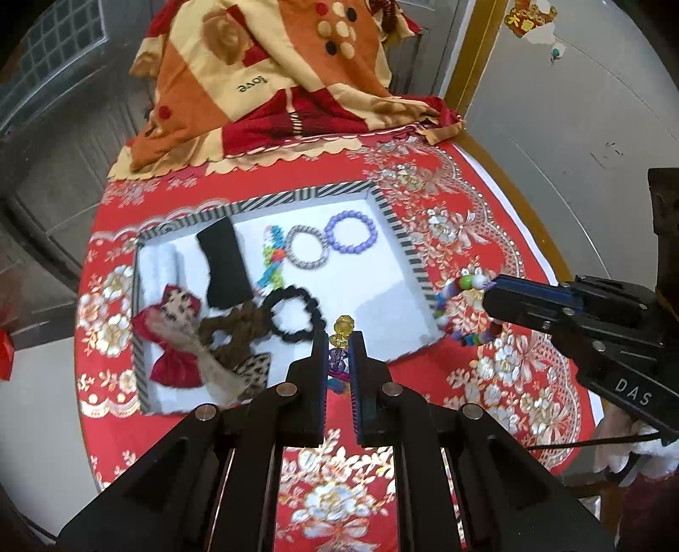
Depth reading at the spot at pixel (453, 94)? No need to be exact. 65 cm
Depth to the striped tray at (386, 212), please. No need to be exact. 33 cm
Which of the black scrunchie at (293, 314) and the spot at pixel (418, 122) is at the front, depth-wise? the black scrunchie at (293, 314)
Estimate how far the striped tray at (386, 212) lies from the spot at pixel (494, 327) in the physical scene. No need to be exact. 22 cm
